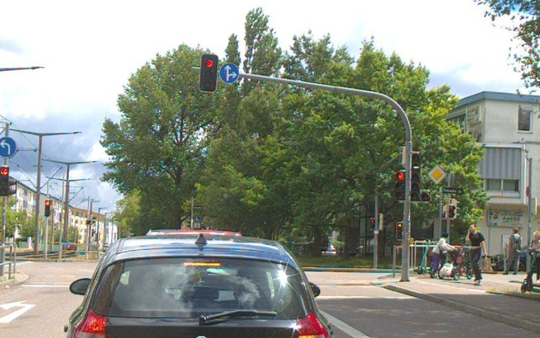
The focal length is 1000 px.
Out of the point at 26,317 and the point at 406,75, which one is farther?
the point at 406,75

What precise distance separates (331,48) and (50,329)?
187 feet

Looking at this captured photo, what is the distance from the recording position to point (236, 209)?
6805cm

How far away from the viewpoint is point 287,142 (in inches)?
2615

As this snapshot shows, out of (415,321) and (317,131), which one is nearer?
(415,321)

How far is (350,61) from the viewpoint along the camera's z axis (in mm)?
71899

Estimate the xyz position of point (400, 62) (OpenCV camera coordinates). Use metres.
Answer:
(7.80, -6.07, 60.74)

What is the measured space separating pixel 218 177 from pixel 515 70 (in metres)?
49.3

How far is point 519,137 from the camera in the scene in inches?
2536

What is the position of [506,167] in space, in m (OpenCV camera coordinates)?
(14.76, -0.03, 63.35)

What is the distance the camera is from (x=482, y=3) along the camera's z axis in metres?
17.0

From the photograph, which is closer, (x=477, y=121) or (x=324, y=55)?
(x=477, y=121)

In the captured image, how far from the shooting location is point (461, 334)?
1493cm

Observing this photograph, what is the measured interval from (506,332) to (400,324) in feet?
5.97

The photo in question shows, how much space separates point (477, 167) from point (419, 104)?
23.4 ft

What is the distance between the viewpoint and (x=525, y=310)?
18.5 meters

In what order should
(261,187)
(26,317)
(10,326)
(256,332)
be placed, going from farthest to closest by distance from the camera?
1. (261,187)
2. (26,317)
3. (10,326)
4. (256,332)

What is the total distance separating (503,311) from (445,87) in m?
41.9

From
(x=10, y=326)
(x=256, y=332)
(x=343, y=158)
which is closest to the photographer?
(x=256, y=332)

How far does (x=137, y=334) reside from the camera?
5278mm

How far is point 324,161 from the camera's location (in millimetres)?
58298

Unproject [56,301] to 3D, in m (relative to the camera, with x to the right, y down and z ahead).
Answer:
(-4.38, 2.58, 20.16)

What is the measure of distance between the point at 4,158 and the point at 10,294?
7672 mm
